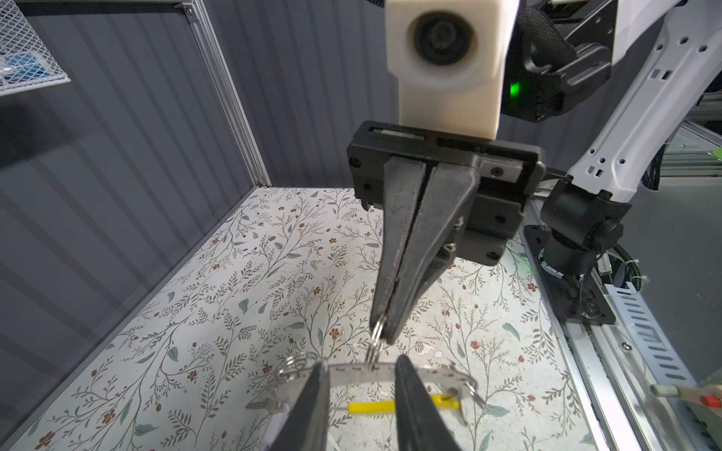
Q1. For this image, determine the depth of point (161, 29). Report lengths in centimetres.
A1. 53.9 centimetres

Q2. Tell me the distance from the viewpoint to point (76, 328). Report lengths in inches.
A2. 16.9 inches

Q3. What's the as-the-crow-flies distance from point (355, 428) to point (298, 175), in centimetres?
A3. 68.2 centimetres

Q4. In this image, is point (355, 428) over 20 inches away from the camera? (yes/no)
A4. no

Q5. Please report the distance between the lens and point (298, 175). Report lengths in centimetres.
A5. 83.2 centimetres

